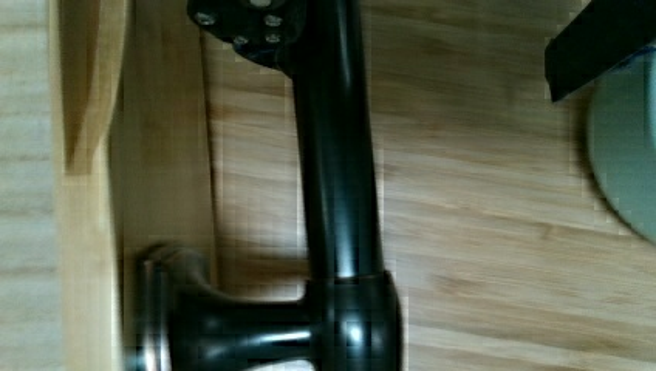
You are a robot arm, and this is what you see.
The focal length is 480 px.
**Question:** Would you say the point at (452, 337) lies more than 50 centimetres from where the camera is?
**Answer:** No

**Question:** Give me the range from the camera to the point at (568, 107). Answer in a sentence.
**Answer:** The distance between the lens and the point at (568, 107) is 22.0 centimetres.

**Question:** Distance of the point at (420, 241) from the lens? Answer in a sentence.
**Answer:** Relative to the camera, the point at (420, 241) sits at a depth of 21.4 centimetres.

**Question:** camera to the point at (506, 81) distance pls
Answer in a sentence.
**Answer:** The point at (506, 81) sits 22.1 centimetres from the camera.

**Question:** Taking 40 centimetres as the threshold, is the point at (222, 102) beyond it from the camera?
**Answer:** No

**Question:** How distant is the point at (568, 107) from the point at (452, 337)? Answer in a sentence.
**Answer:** The distance separating the point at (452, 337) and the point at (568, 107) is roughly 11.7 centimetres.

